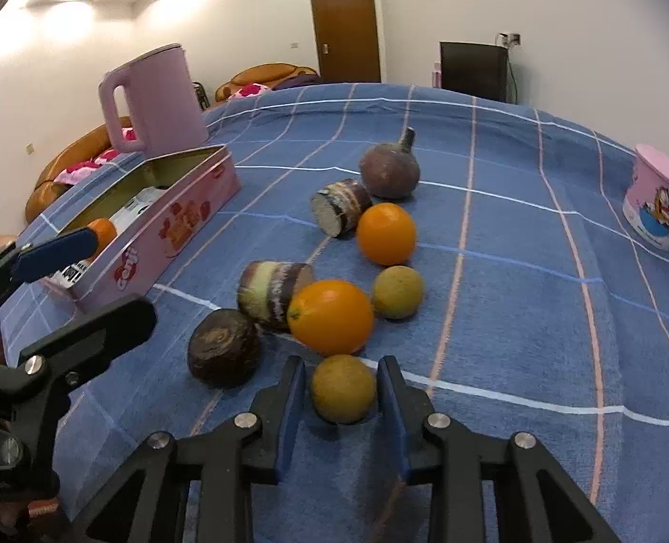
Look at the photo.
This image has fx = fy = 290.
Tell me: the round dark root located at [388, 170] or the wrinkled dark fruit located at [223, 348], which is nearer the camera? The wrinkled dark fruit.
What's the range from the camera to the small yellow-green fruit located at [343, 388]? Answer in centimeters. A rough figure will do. 10 centimeters.
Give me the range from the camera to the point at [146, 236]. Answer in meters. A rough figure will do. 0.18 meters.
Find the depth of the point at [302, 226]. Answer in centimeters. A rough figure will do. 21 centimeters.
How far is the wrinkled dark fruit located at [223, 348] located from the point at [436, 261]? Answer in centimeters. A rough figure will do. 13 centimeters.
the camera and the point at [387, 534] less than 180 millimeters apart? Yes.
